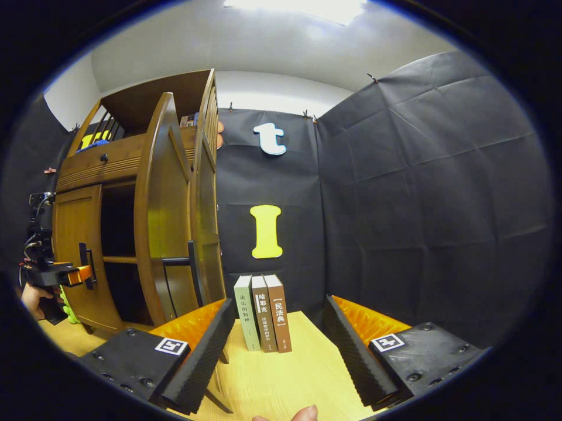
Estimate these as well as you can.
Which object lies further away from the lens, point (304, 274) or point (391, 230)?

point (304, 274)

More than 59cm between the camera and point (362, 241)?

Yep

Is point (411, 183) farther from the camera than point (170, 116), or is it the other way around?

point (411, 183)

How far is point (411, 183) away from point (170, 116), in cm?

80.6

